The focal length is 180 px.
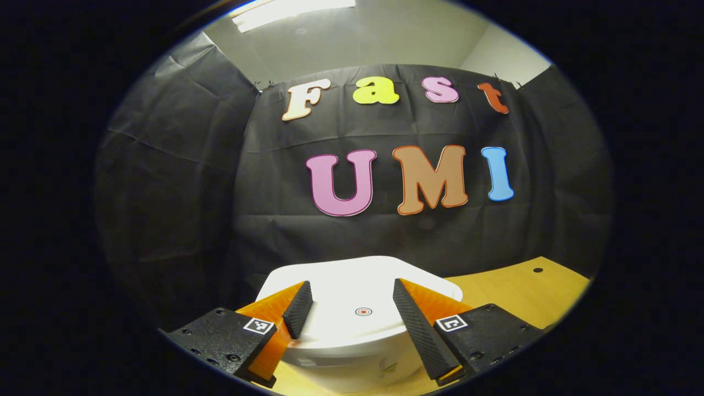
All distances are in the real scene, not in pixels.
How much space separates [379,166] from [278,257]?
0.645m

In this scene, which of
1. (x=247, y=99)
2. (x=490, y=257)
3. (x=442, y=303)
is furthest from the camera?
(x=247, y=99)

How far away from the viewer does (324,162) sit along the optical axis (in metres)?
0.694

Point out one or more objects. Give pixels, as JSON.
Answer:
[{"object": "tabletop", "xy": [517, 286]}, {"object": "garbage bin", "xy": [352, 329]}]

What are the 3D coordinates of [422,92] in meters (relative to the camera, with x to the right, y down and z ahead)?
(0.344, -0.594, 0.645)

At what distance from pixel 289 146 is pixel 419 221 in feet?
2.222

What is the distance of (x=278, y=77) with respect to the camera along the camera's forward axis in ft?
2.767

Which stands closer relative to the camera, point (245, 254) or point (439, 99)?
point (439, 99)

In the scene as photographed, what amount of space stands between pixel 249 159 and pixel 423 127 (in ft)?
2.765

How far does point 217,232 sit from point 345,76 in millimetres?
1098

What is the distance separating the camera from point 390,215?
65.9 cm

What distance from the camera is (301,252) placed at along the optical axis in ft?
2.326

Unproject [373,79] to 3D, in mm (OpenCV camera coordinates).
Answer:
(109, -705, 694)

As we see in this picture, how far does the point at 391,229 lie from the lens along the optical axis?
2.159 feet

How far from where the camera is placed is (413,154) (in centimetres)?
64.3

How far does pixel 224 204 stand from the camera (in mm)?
657

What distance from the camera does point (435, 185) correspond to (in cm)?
63.1

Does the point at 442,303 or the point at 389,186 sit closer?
the point at 442,303
